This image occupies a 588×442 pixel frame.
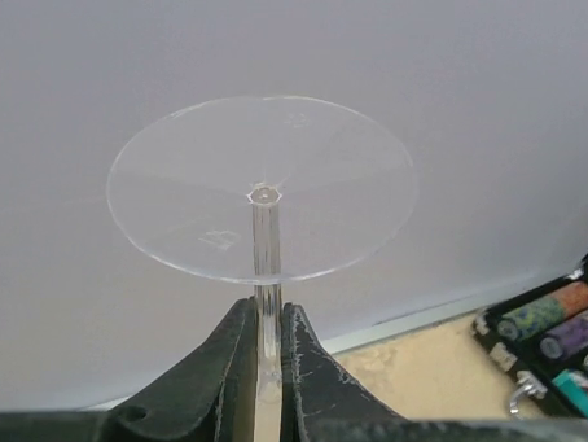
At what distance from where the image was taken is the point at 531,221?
672mm

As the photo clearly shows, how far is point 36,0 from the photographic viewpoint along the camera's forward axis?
272 mm

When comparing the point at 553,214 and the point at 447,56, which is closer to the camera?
the point at 447,56

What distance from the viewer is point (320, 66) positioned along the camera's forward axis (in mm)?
376

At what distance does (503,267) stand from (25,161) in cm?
62.7

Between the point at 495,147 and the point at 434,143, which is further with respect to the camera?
the point at 495,147

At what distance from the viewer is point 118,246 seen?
40.1 centimetres

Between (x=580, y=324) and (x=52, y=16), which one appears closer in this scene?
(x=52, y=16)

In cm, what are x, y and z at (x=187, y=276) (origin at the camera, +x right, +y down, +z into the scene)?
(-9.6, 5.0, 45.5)

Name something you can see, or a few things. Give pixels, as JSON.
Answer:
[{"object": "clear wine glass", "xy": [264, 189]}]

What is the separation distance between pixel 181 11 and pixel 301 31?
8.5 cm

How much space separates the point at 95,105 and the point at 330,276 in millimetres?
316

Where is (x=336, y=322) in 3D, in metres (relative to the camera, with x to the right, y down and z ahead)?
(0.051, 0.123, 0.614)

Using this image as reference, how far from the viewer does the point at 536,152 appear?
57.4 centimetres

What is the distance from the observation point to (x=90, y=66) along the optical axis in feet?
1.002

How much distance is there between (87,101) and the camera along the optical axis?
1.042 feet

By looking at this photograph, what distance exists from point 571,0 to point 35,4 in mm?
428

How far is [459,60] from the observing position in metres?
0.430
